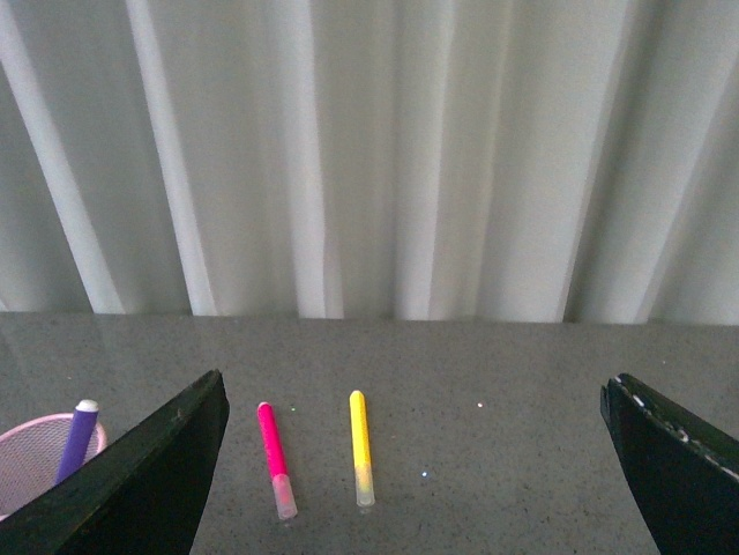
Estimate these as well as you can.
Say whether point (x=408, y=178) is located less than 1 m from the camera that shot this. yes
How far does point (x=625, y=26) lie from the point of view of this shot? roughly 0.455 m
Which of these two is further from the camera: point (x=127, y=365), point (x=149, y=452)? point (x=127, y=365)
